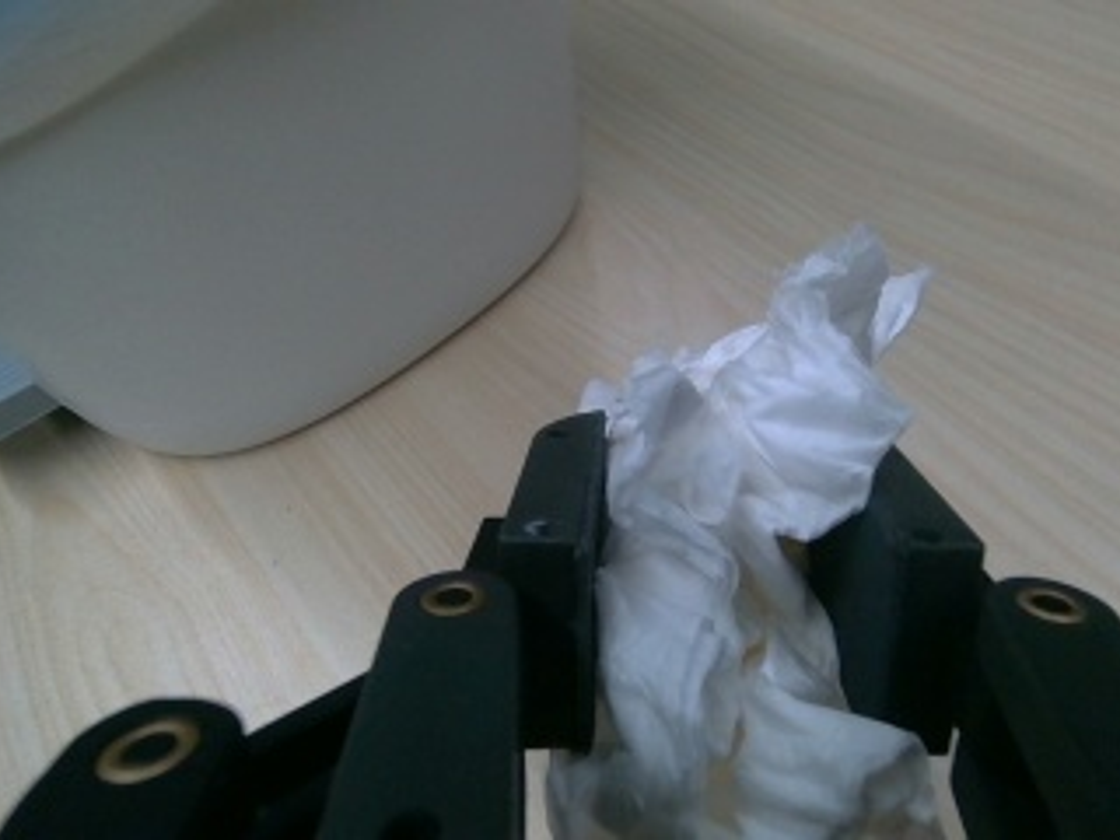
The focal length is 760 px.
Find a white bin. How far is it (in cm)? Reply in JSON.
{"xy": [264, 211], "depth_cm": 16.8}
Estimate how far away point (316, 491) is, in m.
0.210
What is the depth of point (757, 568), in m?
0.087
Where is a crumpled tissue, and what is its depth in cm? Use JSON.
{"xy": [754, 509], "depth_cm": 8.7}
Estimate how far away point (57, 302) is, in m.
0.160
